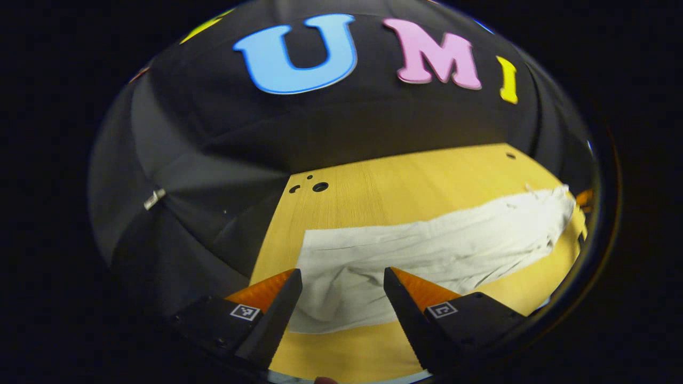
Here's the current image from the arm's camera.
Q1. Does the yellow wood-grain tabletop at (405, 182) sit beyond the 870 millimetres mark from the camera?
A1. No

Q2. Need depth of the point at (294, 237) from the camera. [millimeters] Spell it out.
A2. Three hundred seventy-six millimetres

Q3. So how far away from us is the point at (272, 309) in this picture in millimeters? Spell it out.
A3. Seventy millimetres

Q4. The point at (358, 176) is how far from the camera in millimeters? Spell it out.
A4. Five hundred sixty millimetres

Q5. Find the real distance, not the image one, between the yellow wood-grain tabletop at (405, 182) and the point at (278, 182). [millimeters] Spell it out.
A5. Four hundred eighty-three millimetres

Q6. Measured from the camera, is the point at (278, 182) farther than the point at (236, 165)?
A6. Yes

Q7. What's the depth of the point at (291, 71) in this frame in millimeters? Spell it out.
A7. Three hundred one millimetres

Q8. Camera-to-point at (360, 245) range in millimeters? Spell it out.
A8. Three hundred thirteen millimetres

